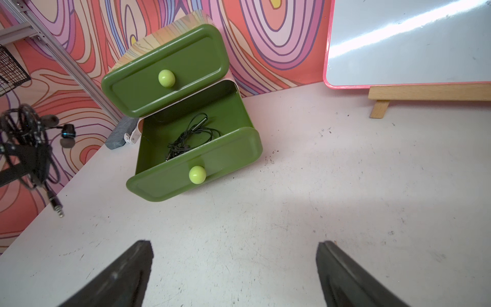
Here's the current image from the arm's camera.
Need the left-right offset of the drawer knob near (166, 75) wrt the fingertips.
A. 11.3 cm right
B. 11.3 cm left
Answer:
B
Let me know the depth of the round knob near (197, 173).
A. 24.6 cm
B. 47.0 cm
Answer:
A
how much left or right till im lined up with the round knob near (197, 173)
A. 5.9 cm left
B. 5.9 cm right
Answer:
A
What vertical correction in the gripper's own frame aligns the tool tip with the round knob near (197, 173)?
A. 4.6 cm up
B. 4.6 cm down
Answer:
B
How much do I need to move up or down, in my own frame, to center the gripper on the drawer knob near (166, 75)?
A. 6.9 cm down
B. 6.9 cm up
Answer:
B
